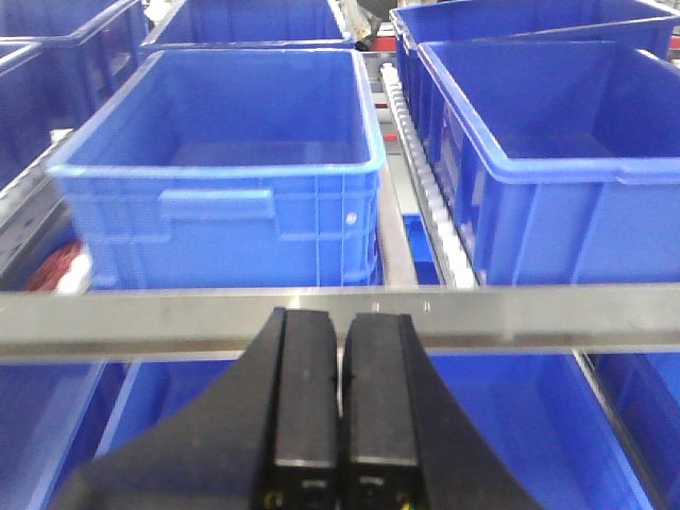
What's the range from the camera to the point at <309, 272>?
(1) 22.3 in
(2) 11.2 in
1
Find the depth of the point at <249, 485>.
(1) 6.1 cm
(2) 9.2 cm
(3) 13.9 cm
1
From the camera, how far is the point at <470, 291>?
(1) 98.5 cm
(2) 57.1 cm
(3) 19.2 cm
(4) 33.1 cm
2
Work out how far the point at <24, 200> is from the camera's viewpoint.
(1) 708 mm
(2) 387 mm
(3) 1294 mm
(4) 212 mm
1
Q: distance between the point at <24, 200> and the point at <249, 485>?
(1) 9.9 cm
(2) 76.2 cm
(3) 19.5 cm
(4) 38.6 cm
2
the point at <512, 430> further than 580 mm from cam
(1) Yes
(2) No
1
